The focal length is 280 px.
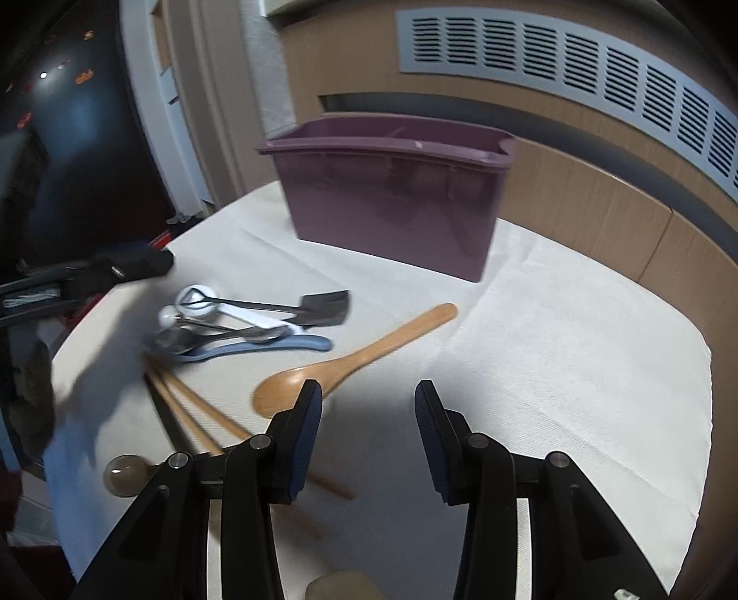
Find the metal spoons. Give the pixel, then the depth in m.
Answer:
(222, 335), 0.199 m

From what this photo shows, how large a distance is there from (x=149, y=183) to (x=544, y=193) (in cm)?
181.9

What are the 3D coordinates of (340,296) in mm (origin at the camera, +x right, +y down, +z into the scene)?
(-20, -12, 210)

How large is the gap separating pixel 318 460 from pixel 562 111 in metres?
0.32

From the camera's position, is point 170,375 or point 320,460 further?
point 170,375

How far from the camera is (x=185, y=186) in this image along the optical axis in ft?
4.25

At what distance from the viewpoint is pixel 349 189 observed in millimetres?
196

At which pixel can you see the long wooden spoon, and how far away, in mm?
(351, 365), 171 mm

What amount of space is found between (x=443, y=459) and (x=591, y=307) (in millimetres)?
202

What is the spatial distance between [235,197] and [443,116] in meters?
0.32

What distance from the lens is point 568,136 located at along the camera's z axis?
16.9cm

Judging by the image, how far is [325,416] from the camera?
15.5cm

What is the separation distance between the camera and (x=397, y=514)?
0.12 m

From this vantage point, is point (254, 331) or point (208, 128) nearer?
point (254, 331)

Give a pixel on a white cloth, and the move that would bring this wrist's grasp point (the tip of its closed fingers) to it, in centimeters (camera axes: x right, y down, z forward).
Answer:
[577, 351], offset (14.7, -0.9, 3.2)

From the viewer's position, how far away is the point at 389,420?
0.493 ft

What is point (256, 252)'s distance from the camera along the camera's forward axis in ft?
0.87

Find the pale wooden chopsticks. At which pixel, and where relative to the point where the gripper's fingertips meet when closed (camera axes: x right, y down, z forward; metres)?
(205, 405), offset (-0.108, 0.025, 0.028)

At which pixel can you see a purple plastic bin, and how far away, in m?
[392, 194], 0.183 m

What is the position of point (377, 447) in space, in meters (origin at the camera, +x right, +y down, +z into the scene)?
(0.005, 0.072, 0.141)

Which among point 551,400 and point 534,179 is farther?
point 534,179

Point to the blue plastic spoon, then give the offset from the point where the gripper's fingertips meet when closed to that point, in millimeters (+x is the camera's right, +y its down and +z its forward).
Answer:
(277,346), offset (-64, -13, 60)

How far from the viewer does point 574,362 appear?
0.513ft
